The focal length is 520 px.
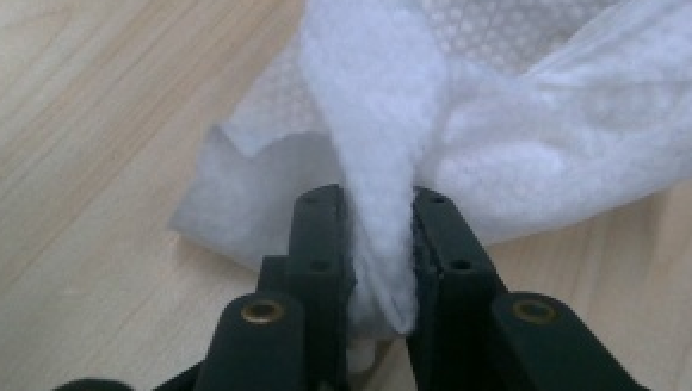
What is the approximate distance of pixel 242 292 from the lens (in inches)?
3.77

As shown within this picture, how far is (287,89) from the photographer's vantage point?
111 millimetres

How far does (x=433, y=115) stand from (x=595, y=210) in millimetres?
38

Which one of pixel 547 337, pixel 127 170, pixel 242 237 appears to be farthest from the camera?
pixel 127 170

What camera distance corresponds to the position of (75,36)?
0.136 m

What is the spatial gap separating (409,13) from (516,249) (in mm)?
54

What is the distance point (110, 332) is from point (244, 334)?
53mm

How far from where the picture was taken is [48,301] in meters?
0.103

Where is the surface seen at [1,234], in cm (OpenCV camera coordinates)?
(-7.5, 0.9, 10.8)

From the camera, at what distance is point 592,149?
104 millimetres

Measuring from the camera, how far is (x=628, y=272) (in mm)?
122

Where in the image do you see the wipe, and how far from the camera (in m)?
(483,115), 0.104 m

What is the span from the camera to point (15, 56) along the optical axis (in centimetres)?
13.1

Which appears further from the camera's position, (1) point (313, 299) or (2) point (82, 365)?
(2) point (82, 365)

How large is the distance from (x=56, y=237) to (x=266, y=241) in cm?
5.0

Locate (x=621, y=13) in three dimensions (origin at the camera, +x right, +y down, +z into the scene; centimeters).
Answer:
(5.4, -3.6, 10.5)

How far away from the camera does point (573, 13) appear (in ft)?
0.365

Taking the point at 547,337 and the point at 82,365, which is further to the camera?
the point at 82,365
